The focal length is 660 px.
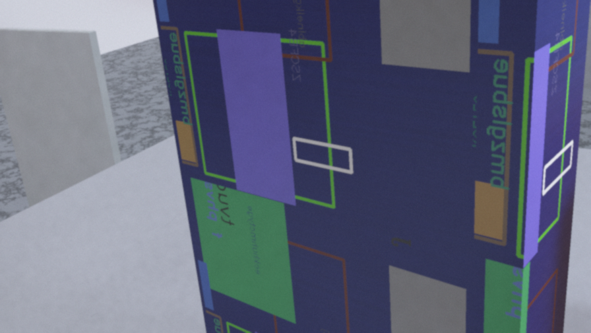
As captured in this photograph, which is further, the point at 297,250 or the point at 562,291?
the point at 297,250

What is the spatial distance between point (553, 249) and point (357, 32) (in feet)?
0.396

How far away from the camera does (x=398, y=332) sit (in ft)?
0.984

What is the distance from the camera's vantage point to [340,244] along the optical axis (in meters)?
0.304

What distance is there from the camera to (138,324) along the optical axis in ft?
1.593

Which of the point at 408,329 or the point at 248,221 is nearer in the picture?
the point at 408,329

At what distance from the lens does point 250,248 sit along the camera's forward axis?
347 millimetres

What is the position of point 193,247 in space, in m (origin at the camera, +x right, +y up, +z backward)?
(-0.059, -0.047, -0.380)

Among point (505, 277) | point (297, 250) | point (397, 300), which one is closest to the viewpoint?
point (505, 277)

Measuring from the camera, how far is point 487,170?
24.3 centimetres

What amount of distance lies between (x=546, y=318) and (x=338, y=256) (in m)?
0.094

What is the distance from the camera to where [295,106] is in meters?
0.292

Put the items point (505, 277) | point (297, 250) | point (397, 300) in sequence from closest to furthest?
1. point (505, 277)
2. point (397, 300)
3. point (297, 250)

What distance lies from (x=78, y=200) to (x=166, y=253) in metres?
0.177

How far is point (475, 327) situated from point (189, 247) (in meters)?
0.359

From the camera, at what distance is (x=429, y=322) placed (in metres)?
0.286

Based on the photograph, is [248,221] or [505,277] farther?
[248,221]

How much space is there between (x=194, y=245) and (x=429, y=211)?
0.161 m

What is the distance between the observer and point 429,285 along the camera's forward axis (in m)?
0.279

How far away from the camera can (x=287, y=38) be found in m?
0.282

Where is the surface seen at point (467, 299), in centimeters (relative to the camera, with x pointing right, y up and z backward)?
(7.0, -5.4, -26.9)

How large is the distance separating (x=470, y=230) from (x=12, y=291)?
16.67 inches

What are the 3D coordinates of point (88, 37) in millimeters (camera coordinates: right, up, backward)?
(-676, 421, -2159)
